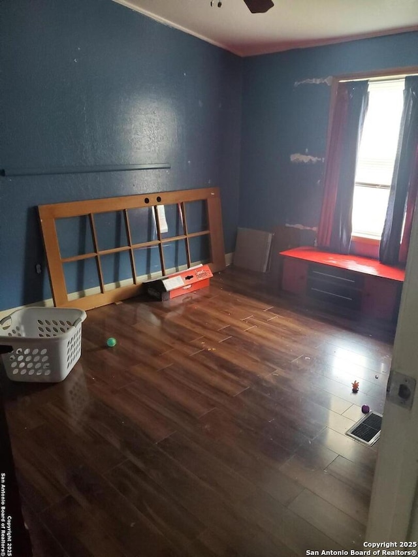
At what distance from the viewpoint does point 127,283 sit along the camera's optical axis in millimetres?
3783

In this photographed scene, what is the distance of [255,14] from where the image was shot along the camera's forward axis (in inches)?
124

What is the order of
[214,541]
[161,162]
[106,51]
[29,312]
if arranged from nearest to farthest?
[214,541] → [29,312] → [106,51] → [161,162]

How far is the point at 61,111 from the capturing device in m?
3.05

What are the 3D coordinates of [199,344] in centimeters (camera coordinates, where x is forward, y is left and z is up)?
(287, 7, -47)

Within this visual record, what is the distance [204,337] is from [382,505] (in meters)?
2.26

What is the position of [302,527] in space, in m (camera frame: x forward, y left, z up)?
(1.50, -0.35, -0.93)

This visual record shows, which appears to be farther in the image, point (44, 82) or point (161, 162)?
point (161, 162)

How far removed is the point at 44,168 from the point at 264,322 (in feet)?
6.84

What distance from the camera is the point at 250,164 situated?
4.64 metres

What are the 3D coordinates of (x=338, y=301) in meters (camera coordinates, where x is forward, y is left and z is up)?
(3.59, -1.16, -0.20)

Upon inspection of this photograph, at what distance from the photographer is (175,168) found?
3994 millimetres

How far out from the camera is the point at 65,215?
126 inches

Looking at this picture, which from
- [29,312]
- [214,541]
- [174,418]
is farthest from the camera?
[29,312]

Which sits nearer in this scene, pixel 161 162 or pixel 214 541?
pixel 214 541

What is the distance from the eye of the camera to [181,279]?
149 inches

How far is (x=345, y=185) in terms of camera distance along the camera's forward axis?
150 inches

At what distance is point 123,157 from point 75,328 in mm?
1750

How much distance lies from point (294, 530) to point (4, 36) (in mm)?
3271

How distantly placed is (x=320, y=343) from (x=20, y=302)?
7.57 ft

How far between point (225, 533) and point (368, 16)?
3.51 meters

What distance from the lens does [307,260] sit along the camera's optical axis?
12.3 ft

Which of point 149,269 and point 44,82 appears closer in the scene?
point 44,82
